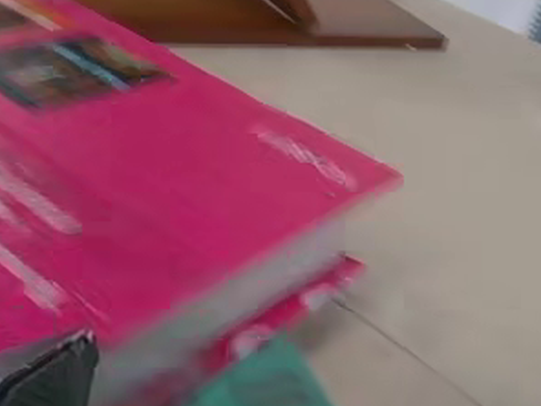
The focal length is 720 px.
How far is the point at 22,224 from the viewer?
15.5cm

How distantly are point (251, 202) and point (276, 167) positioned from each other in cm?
2.0

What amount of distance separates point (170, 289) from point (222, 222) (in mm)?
28

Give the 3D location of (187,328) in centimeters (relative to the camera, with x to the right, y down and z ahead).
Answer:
(-1.8, 2.7, 15.3)

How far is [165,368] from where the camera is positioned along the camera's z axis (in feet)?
0.498

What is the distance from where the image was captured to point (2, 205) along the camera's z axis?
0.523 feet

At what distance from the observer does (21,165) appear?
6.89 inches

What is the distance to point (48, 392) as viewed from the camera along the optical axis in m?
0.082

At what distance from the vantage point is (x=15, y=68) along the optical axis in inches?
8.58

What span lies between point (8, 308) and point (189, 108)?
0.327 feet

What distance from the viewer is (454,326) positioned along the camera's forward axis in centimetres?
23.1

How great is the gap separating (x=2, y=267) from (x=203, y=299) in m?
0.041

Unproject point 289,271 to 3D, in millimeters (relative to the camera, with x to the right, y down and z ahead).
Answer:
(5, 17, 181)

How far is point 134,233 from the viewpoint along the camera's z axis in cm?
16.1

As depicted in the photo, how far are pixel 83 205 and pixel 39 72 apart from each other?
72mm

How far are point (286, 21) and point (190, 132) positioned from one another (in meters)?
0.242

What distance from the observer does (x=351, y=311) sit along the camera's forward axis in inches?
8.97

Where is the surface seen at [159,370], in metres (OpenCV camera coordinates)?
(-0.023, 0.036, 0.150)
